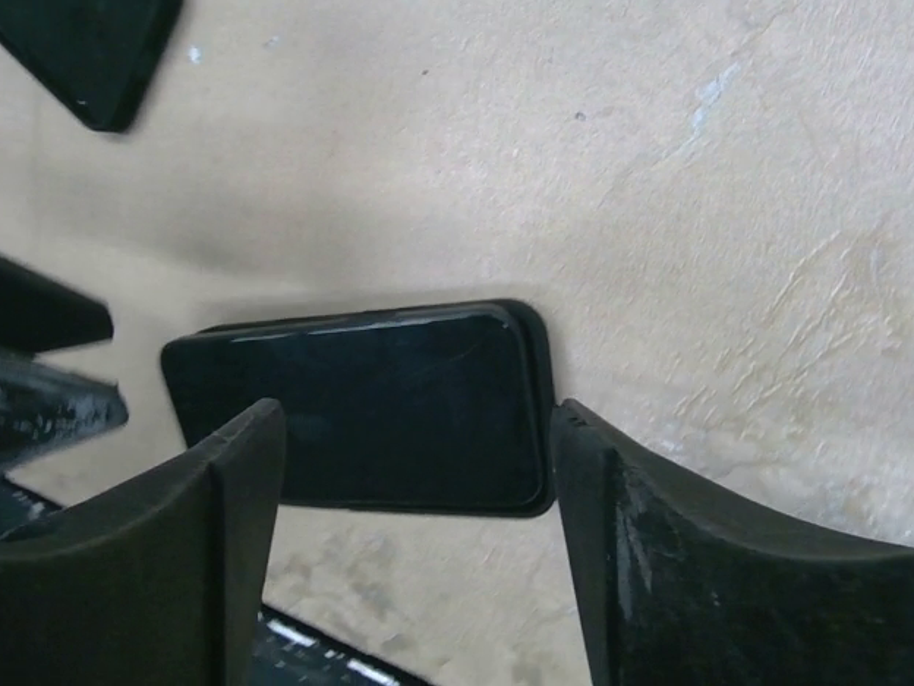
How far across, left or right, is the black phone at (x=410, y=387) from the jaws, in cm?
left: 0.3cm
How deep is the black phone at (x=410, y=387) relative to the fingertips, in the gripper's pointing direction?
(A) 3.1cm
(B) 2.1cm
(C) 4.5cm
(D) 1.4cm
(C)
